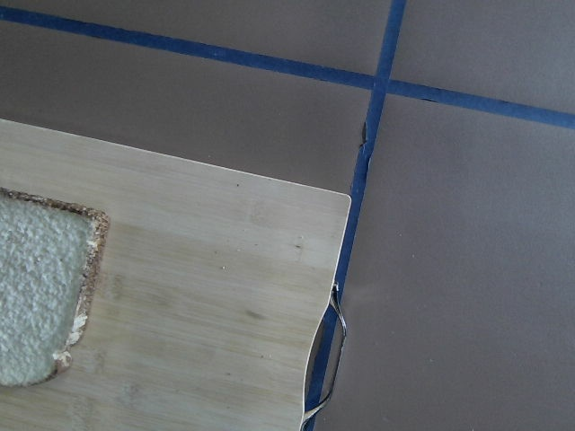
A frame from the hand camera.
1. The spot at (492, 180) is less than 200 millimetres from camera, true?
No.
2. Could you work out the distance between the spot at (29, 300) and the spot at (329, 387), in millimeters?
232
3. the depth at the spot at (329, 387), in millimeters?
317
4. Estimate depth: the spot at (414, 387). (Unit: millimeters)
316
